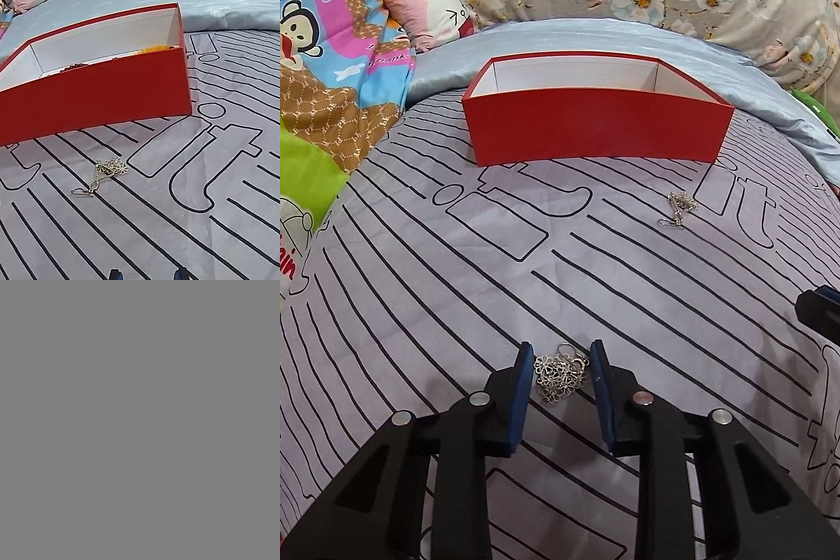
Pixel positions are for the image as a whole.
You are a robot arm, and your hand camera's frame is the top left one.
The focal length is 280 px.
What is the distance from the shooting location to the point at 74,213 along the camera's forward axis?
0.20m

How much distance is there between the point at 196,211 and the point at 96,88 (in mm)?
136

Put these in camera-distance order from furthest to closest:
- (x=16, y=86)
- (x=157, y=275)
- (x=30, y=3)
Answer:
(x=30, y=3) > (x=16, y=86) > (x=157, y=275)

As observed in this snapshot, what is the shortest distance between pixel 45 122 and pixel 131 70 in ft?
0.34

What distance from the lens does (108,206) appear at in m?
0.19

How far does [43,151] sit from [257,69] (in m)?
0.25

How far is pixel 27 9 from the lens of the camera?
0.88 meters

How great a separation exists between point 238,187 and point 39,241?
148 mm

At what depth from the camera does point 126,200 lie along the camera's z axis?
0.639 ft

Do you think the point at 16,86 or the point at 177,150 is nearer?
the point at 177,150

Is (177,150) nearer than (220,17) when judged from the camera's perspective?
Yes

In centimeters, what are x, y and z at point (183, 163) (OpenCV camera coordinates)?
(3.3, 1.8, 20.8)

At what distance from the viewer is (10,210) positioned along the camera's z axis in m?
0.21

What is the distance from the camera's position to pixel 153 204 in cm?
18.6

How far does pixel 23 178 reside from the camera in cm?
24.1

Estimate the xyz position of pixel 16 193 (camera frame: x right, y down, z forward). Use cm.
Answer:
(-11.0, 4.3, 22.7)

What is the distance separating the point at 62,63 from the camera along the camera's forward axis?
1.377ft
